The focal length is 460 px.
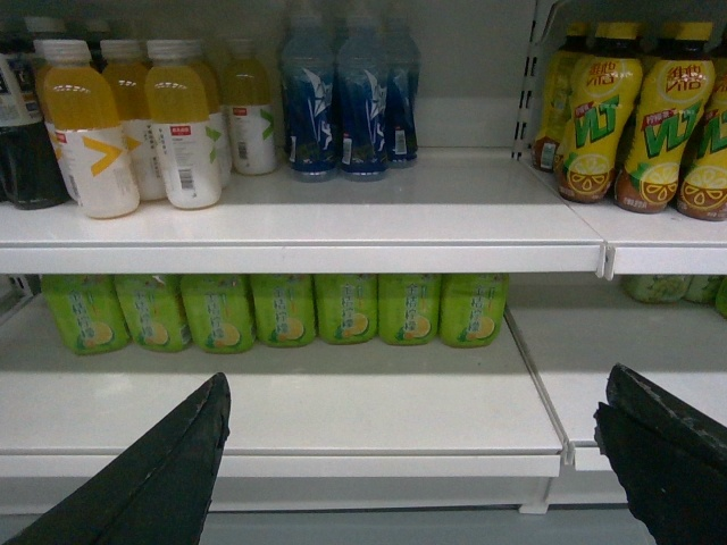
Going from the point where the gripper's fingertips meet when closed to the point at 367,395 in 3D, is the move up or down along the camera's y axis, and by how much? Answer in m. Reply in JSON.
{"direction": "down", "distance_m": 0.143}

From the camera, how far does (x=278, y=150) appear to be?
2.378 feet

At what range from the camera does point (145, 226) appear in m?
0.51

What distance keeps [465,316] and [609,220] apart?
249mm

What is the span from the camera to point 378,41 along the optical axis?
604 mm

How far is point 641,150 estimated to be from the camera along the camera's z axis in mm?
535

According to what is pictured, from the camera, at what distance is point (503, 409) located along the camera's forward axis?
0.63 m

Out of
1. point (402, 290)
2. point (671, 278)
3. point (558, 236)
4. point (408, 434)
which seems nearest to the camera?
point (558, 236)

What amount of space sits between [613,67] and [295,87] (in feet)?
1.27

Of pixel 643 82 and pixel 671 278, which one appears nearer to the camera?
pixel 643 82

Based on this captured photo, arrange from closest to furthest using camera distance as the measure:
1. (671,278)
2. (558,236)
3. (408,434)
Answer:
1. (558,236)
2. (408,434)
3. (671,278)

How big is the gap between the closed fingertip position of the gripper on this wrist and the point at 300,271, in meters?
0.40

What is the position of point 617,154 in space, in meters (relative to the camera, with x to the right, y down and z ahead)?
(0.308, -0.158, 0.571)

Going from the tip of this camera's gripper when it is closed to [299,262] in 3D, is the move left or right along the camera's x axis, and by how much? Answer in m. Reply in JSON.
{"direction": "left", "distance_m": 0.087}

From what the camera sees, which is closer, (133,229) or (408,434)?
(133,229)

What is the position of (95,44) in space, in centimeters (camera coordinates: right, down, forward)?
(-31.7, -26.9, 51.5)

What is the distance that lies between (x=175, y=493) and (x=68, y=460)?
636 millimetres

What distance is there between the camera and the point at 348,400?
2.111 feet

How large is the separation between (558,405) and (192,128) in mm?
592

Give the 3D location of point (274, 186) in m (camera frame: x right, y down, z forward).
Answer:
(-0.140, -0.132, 0.641)

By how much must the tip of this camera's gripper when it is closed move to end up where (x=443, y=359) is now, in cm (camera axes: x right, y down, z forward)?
(10.2, 10.3, 61.8)

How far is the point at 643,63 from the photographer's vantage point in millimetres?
514

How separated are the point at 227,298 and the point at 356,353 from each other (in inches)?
8.51

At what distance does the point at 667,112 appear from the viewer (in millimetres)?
501

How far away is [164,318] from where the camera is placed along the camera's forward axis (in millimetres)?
688

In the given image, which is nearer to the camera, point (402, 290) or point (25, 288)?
point (402, 290)

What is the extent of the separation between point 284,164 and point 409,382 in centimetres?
39.9
